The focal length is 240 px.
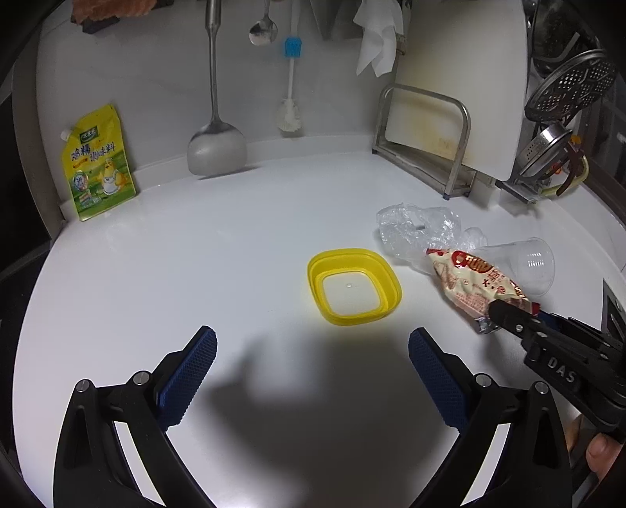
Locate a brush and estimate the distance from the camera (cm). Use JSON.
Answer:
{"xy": [290, 113], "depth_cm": 36.7}

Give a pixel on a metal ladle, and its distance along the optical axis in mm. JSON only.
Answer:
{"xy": [215, 149], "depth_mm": 304}

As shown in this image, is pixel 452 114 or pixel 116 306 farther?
pixel 452 114

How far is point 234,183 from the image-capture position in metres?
0.347

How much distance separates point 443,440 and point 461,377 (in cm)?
9.6

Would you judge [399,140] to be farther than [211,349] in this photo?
Yes

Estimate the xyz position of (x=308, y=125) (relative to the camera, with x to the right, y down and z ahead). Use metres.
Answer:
(-0.008, -0.262, 0.408)

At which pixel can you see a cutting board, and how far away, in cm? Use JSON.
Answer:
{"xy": [450, 129], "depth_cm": 29.7}

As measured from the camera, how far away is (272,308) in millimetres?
187

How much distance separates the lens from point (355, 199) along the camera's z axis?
324 millimetres

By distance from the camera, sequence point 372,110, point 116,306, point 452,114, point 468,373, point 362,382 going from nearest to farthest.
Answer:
1. point 468,373
2. point 362,382
3. point 116,306
4. point 452,114
5. point 372,110

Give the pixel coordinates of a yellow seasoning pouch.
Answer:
(98, 164)

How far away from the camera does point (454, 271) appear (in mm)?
184

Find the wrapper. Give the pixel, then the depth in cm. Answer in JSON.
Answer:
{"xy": [470, 283], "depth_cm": 17.3}

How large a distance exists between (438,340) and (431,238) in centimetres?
9.9

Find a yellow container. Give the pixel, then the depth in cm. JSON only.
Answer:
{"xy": [354, 287], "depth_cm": 20.7}

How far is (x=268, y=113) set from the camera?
361 millimetres

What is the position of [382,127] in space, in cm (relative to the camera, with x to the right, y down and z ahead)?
(14.9, -28.8, 44.4)

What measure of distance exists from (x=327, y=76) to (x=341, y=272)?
1.230 ft

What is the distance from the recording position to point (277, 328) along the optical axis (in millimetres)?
174

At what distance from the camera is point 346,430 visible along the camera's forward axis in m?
0.121

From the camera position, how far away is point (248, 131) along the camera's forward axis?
370mm

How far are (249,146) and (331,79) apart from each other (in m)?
0.203
